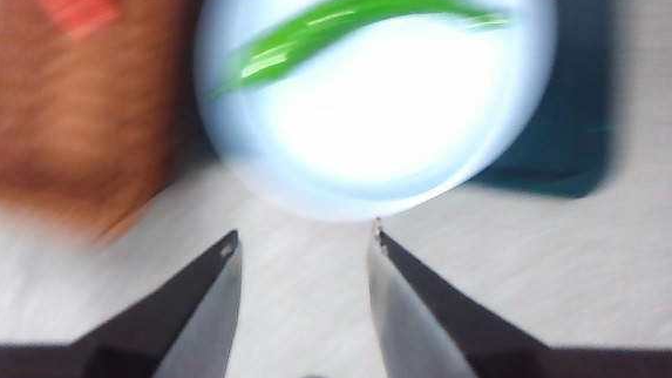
pre-approach fingertip alignment for the pepper at (343, 26): 21 mm to the right, 22 mm up
fingertip-to-plate at (392, 144) lateral offset: 51 mm to the right
end effector to the pepper at (343, 26) axial: 213 mm
